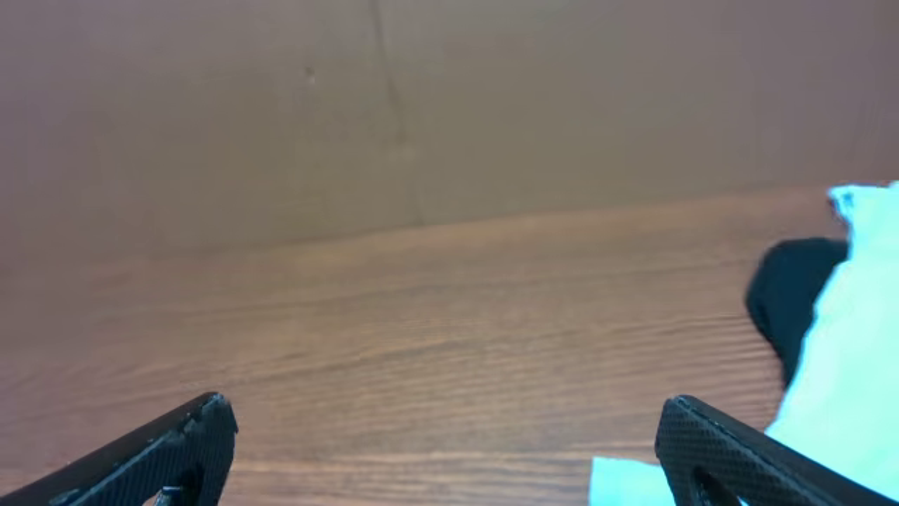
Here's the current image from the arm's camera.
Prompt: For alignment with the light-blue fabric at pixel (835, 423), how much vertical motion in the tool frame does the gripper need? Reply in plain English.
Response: The vertical component of the light-blue fabric's offset from the gripper axis, in the wrist image, is 6.0 in down.

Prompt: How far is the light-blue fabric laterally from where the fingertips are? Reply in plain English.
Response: Taken left-right from the claw, the light-blue fabric is located 9.9 in to the right.

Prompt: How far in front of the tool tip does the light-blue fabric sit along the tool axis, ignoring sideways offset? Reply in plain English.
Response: Moving straight along its axis, the tool tip reaches the level of the light-blue fabric after 5.9 in.

